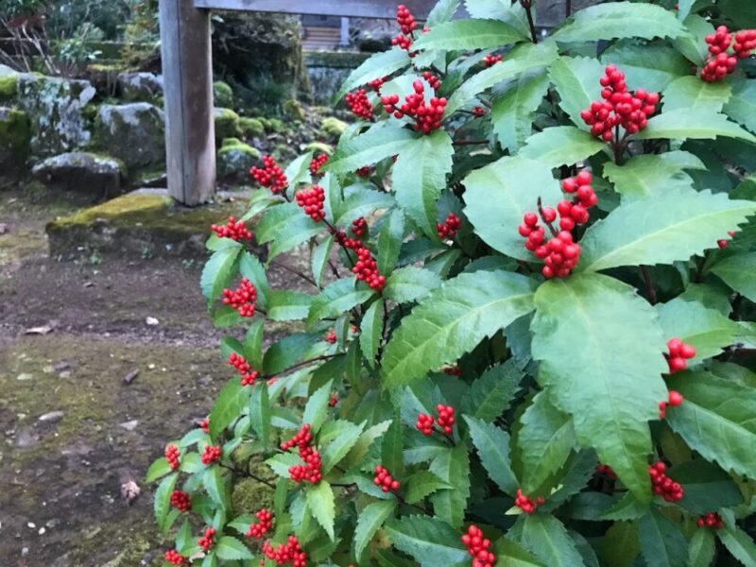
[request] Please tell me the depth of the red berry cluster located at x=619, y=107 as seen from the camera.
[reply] 60.7 cm or so.
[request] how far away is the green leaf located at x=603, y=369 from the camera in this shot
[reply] Its depth is about 51.5 cm.
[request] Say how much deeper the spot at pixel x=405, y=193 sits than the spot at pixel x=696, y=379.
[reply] About 13.2 cm further away.
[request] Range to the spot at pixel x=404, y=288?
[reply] 76.4 cm or so.
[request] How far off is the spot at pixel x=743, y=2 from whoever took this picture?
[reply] Around 76.1 cm.
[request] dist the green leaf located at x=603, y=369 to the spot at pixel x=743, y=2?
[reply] About 40.7 cm, straight-line.
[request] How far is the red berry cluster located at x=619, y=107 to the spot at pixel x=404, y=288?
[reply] Approximately 23.8 cm.
